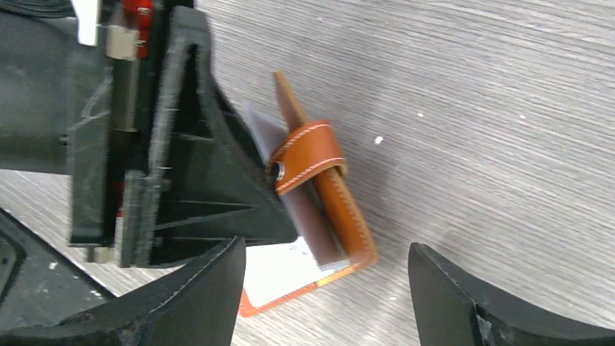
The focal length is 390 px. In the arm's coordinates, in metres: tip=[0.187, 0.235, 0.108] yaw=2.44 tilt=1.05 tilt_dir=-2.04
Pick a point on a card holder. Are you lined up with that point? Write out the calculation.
Card holder: at (347, 209)
Where the gripper would land if it went straight down: (355, 251)
Gap right in the picture ≈ -0.001 m
Gap up in the picture ≈ 0.020 m
Picture right, in the arm's axes = (cos(yaw), sin(yaw)) = (cos(2.44), sin(2.44)) = (-0.764, 0.645)
Picture up, in the arm's axes = (-sin(yaw), cos(yaw)) = (-0.645, -0.764)
Move = gap right × picture right + gap up × picture up = -0.001 × (-0.764, 0.645) + 0.020 × (-0.645, -0.764) = (-0.012, -0.016) m
New position = tip + move = (0.187, 0.235) + (-0.012, -0.016) = (0.175, 0.219) m
Distance to move = √((-0.012)² + (-0.016)²) = 0.02000 m
Lined up (within 0.02 m)? 0.02000 ≥ 0.02, so no
